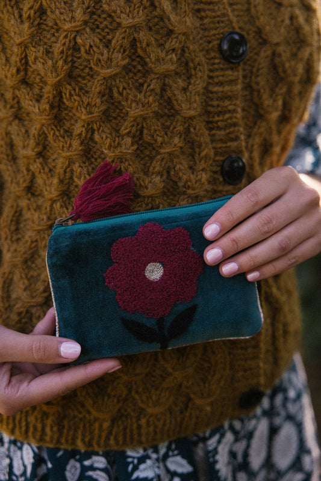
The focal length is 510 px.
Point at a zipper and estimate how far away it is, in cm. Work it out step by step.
Location: (69, 222)
Edge pixels: (53, 225), (230, 196)
Apparent span = sqrt((230 - 53)^2 + (225 - 196)^2) = 179 px
True span: about 14.5 cm
Depth = focal length * true span / apparent span = 510 * 14.5 / 179 = 41.3 cm
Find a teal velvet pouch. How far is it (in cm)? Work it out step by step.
Location: (144, 283)
Edge pixels: (49, 274), (258, 297)
Apparent span = sqrt((258 - 49)^2 + (297 - 274)^2) = 210 px
True span: about 16.9 cm
Depth = focal length * true span / apparent span = 510 * 16.9 / 210 = 41.0 cm
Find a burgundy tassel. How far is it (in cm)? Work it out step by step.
Location: (104, 195)
Edge pixels: (74, 216), (130, 175)
Apparent span = sqrt((130 - 74)^2 + (216 - 175)^2) = 69 px
True span: about 5.6 cm
Depth = focal length * true span / apparent span = 510 * 5.6 / 69 = 41.4 cm
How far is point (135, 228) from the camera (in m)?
0.40
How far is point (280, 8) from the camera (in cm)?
45.7
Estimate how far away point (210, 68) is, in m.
0.43
